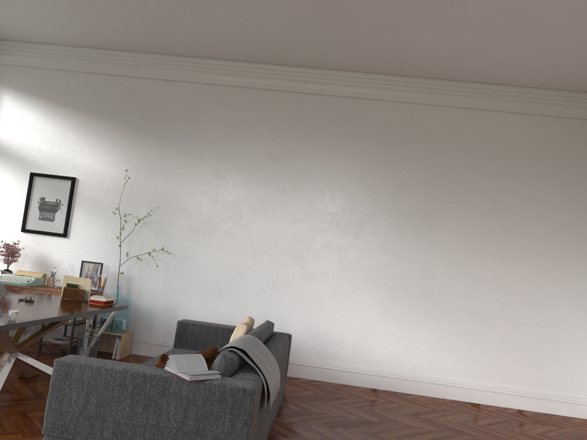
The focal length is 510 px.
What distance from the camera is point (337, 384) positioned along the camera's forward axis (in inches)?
246

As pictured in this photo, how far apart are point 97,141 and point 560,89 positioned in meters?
6.04

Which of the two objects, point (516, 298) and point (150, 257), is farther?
point (150, 257)

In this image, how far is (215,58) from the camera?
679cm

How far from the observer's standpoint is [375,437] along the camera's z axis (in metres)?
4.38

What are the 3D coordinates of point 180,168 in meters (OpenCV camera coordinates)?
(-1.49, -0.83, 6.74)

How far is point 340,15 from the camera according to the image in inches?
206

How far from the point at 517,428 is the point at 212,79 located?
5.51m

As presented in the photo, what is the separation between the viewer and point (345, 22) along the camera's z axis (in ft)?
17.6

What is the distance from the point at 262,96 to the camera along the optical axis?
6729mm

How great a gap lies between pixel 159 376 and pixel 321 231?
3.81m

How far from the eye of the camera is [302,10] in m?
5.23

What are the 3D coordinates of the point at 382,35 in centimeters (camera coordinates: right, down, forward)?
(98, -214, 557)

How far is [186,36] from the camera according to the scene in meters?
6.20

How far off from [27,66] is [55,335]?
3.70 metres

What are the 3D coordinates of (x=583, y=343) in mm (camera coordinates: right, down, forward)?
(3517, 1365, 6168)

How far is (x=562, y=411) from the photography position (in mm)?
6111

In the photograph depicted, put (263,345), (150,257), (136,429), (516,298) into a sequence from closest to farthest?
(136,429) < (263,345) < (516,298) < (150,257)

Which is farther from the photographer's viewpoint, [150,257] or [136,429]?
[150,257]

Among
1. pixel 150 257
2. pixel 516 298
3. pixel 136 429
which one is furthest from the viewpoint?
pixel 150 257

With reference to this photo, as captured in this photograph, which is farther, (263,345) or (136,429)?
(263,345)

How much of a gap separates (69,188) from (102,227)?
709 millimetres

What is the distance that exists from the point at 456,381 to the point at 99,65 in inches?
245
